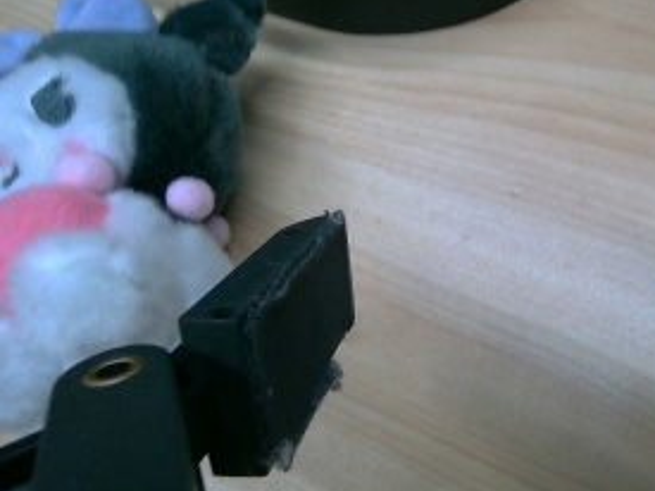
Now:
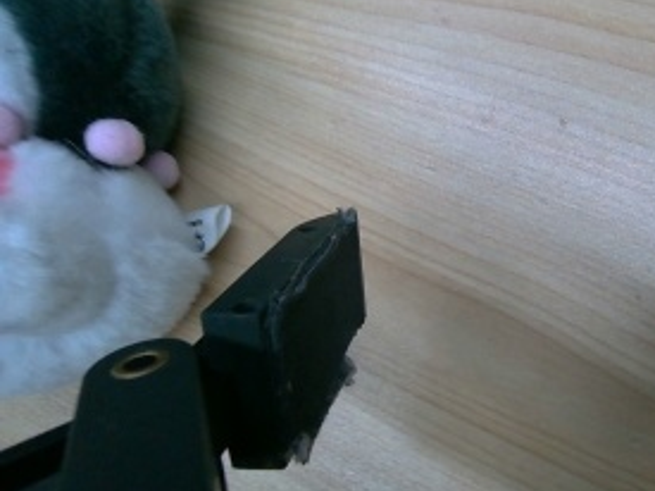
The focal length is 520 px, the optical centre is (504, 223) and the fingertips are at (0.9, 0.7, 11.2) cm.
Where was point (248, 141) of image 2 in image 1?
[294, 210]
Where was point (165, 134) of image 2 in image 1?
[223, 201]
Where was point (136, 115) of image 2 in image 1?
[210, 177]
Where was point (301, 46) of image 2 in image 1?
[346, 132]
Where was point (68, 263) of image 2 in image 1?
[156, 291]
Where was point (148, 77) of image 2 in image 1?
[222, 146]
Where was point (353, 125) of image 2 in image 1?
[391, 197]
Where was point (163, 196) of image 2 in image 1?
[220, 251]
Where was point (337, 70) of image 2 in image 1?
[377, 151]
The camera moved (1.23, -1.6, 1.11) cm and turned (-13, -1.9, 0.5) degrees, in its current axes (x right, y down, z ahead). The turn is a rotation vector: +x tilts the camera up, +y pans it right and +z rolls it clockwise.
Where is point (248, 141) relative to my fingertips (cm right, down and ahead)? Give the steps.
In image 1: (294, 210)
Lens distortion: small
Without the rotation = (294, 210) rotated by (13, 1.9, -0.5) degrees = (307, 92)
Parallax in x = 307 − 248 = 59 px
Pixels from centre = 307 − 504 = -197 px
Depth = (focal length × move right − pixels from centre × move ahead) / parallax = (520 × 1.23 − (-197) × 1.11) / 59 = (639.6 − (-218.67)) / 59 = 858.27 / 59 = 14.5 cm
Right of the camera = (x − centre x) × depth / focal length = (248 − 504) × 14.5 / 520 = -7.1 cm
Down from the camera = (y − centre y) × depth / focal length = (141 − 223) × 14.5 / 520 = -2.3 cm
From the fingertips = (right, down, depth) − fingertips = (-7.1, -2.3, 14.5) − (0.9, 0.7, 11.2) = (-8.0, -3.0, 3.3) cm
Between the fingers? no
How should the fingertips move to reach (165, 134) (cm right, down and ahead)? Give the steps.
In image 1: (223, 201)
Lens distortion: small
Without the rotation = (223, 201) rotated by (13, 1.9, -0.5) degrees = (235, 83)
Parallax in x = 235 − 165 = 70 px
Pixels from centre = 235 − 504 = -269 px
Depth = (focal length × move right − pixels from centre × move ahead) / parallax = (520 × 1.23 − (-269) × 1.11) / 70 = (639.6 − (-298.59)) / 70 = 938.19 / 70 = 13.4 cm
Right of the camera = (x − centre x) × depth / focal length = (165 − 504) × 13.4 / 520 = -8.7 cm
Down from the camera = (y − centre y) × depth / focal length = (134 − 223) × 13.4 / 520 = -2.3 cm
From the fingertips = (right, down, depth) − fingertips = (-8.7, -2.3, 13.4) − (0.9, 0.7, 11.2) = (-9.6, -3.0, 2.2) cm
Between the fingers? no
